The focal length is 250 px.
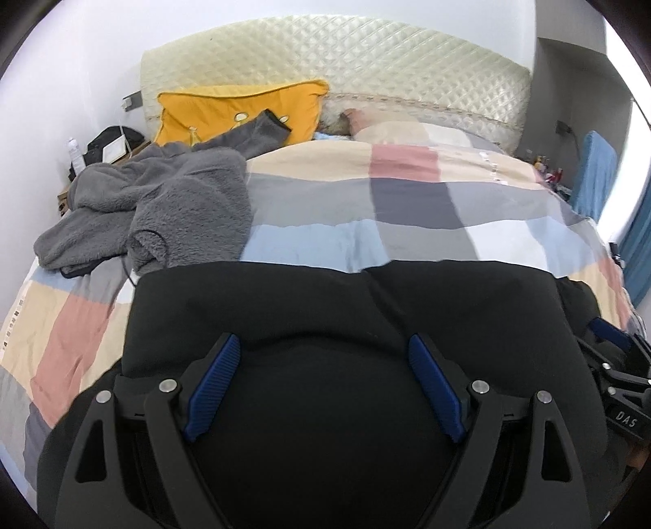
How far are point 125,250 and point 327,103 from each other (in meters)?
0.82

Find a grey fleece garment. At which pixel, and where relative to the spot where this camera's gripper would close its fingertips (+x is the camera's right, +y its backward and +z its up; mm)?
[162, 204], offset (-235, -176, 129)

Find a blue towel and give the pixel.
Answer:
(595, 171)

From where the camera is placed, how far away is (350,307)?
128 millimetres

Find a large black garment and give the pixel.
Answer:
[345,309]

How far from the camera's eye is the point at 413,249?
14.47 inches

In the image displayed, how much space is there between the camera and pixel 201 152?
1.583 feet

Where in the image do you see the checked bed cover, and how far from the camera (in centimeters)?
(406,204), 45.4 centimeters

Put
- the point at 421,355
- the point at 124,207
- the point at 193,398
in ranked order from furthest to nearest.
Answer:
the point at 124,207, the point at 421,355, the point at 193,398

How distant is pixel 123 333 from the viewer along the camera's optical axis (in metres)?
0.25

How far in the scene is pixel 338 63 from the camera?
27.15 inches

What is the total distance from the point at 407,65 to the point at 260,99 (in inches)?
22.21

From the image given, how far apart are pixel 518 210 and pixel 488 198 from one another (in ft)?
0.27

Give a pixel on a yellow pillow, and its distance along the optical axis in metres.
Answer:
(236,110), 0.686 metres

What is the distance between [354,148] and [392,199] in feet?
0.54

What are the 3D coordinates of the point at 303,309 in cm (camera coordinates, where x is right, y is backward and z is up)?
(-1.0, -12.6, -2.1)

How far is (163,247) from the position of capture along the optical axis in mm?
287

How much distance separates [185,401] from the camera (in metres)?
0.07

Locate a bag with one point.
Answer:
(106, 139)

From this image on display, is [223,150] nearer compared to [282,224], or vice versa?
[282,224]

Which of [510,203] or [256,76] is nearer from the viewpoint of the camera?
[510,203]

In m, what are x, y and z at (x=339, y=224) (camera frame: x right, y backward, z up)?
(0.028, -0.403, 0.070)

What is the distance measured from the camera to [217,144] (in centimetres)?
60.2
